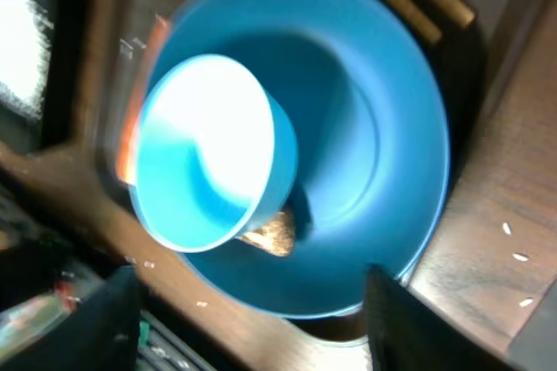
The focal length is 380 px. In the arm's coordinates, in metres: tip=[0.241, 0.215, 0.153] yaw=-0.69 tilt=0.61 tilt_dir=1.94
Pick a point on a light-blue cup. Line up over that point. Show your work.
Light-blue cup: pixel (216, 155)
Spot straight below the gripper: (391, 187)
Offset right in the picture: about -0.117 m
Offset up in the picture: about 0.012 m
Picture right, in the arm's axes = (cos(yaw), sin(yaw)) = (cos(-0.69), sin(-0.69)) = (0.771, -0.637)
Picture up, in the arm's axes = (-sin(yaw), cos(yaw)) = (0.637, 0.771)
Move = offset right * picture right + offset up * picture up = -0.117 * (0.771, -0.637) + 0.012 * (0.637, 0.771) = (-0.083, 0.084) m
New position = tip + move = (0.241, 0.215) + (-0.083, 0.084) = (0.158, 0.299) m
Length of the move = sqrt((-0.083)^2 + 0.084^2) = 0.118 m
Lined up before the move (within 0.02 m)? 0.118 >= 0.02, so no
